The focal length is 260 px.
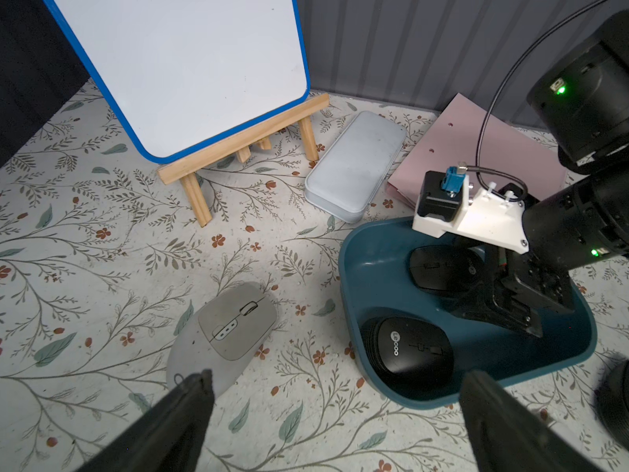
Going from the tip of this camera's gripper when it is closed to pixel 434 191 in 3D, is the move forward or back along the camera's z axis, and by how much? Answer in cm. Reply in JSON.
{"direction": "forward", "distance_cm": 12.5}

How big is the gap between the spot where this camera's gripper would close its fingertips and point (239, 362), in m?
0.170

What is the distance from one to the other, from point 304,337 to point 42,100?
0.541 meters

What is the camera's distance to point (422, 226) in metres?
0.238

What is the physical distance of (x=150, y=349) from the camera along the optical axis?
26.4cm

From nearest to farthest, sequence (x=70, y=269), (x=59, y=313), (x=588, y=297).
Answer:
1. (x=59, y=313)
2. (x=70, y=269)
3. (x=588, y=297)

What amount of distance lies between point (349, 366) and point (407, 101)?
1.632ft

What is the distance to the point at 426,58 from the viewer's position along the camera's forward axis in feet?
1.550

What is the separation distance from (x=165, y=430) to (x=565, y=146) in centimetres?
26.4

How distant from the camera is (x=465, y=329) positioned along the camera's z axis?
28.9cm

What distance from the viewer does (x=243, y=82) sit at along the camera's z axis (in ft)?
0.959

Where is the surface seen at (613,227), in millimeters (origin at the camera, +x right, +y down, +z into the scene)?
(203, -5, 165)

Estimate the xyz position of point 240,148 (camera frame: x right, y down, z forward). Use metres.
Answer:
(-0.081, -0.090, 0.300)

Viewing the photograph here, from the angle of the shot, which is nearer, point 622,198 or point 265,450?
point 622,198

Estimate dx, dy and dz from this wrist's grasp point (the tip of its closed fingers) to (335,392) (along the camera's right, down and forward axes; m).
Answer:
(0.015, 0.090, 0.159)

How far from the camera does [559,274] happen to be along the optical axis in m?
0.218

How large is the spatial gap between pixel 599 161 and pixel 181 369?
34.8cm

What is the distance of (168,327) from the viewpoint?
27.6cm

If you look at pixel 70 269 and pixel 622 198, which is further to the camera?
pixel 70 269

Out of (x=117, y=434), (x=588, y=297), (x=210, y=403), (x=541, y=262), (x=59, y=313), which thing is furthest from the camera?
(x=588, y=297)

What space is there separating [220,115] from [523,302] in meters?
0.341

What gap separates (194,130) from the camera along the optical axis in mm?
282

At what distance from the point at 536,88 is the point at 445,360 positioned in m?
0.226

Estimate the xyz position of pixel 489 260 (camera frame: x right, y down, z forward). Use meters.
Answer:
(0.160, 0.021, 0.230)

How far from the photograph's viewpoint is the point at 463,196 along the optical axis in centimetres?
21.6

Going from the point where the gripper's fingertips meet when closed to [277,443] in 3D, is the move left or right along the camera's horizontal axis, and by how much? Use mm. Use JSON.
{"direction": "left", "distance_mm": 38}

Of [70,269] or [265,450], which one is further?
[70,269]
